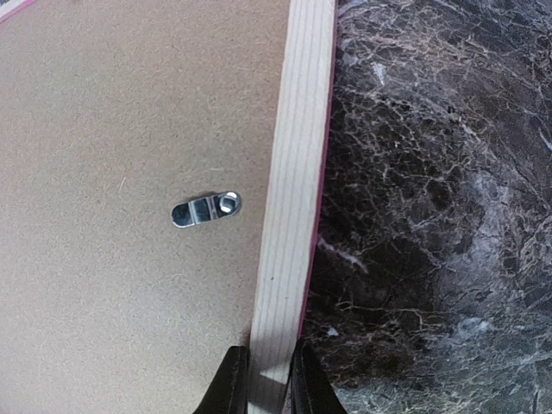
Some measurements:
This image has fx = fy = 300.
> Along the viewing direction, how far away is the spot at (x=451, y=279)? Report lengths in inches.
Approximately 3.5 in
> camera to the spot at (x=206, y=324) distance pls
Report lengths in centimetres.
Approximately 10.0 cm
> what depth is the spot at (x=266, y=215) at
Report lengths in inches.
Approximately 3.5 in
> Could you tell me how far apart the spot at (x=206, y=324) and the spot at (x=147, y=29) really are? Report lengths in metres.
Approximately 0.119 m
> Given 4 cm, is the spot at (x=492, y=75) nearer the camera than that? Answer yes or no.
No
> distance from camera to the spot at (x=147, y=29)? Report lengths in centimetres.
Approximately 10.0 cm
